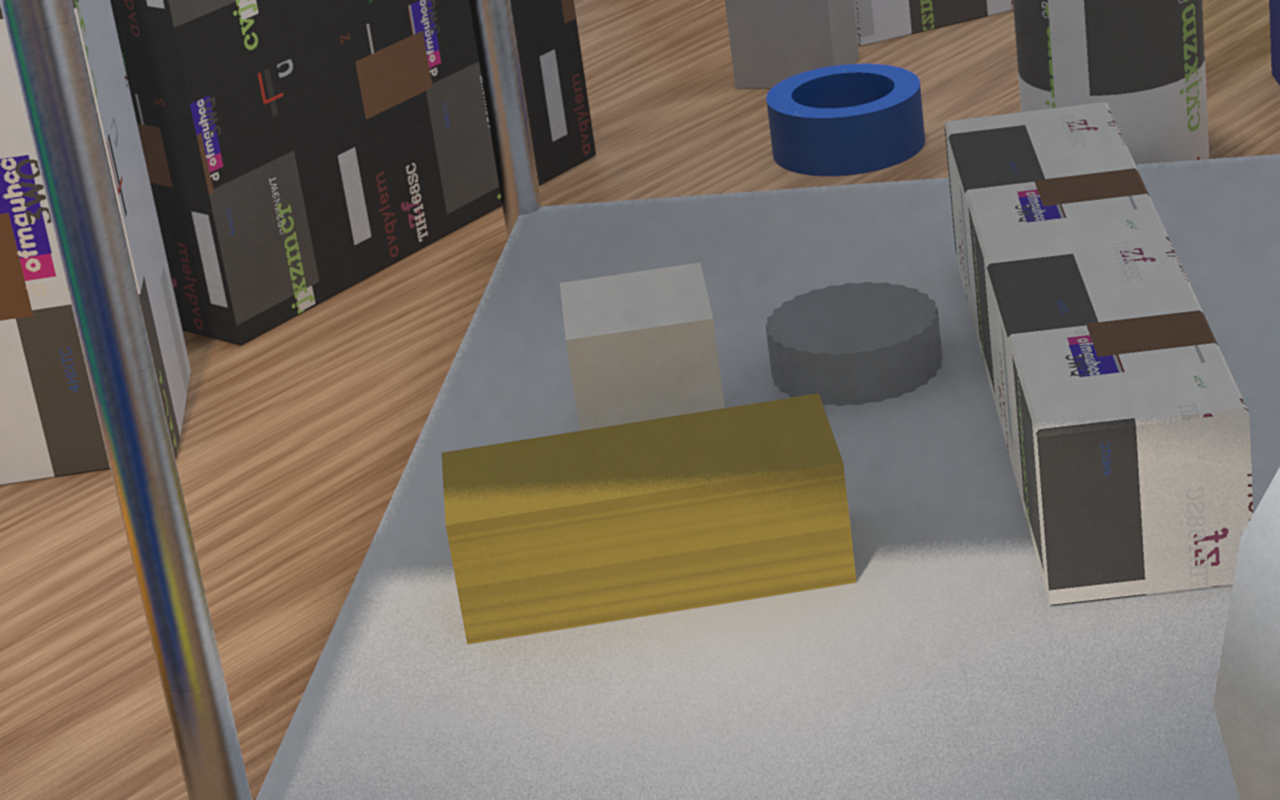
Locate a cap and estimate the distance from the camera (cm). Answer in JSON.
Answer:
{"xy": [854, 343], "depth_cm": 66.8}

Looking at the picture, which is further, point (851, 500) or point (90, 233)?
point (851, 500)

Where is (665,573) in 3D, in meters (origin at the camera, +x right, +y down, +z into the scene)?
(0.005, 0.036, 0.587)

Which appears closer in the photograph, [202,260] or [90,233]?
[90,233]

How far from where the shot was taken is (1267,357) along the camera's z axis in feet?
2.177

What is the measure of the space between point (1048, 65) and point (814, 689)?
289 millimetres

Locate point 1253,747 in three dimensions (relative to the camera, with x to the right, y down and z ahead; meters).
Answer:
(0.078, 0.044, 0.356)

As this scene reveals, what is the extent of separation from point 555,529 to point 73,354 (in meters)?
0.188

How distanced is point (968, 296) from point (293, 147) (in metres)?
0.205

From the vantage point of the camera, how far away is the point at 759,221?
0.782 m

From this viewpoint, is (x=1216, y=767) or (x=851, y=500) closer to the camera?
(x=1216, y=767)

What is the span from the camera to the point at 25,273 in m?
0.703

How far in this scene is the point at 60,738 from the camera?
609 mm

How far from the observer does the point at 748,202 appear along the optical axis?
796 mm

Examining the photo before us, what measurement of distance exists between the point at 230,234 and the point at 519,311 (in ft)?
0.298

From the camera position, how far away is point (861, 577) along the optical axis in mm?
594

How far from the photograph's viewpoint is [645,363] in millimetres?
645

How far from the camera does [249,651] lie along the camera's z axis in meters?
0.632

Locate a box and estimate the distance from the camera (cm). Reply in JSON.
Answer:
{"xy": [1097, 359], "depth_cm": 58.2}
